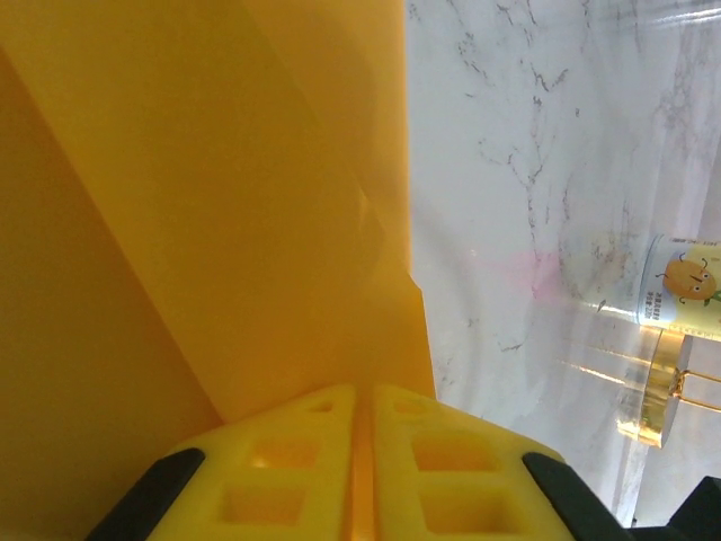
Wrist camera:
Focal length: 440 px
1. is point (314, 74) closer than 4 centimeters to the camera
Nope
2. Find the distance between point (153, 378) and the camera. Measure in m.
0.065
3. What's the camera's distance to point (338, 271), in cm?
8.7
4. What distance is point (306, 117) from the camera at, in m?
0.076
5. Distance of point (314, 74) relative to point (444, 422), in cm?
6.3
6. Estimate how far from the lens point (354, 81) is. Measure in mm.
82
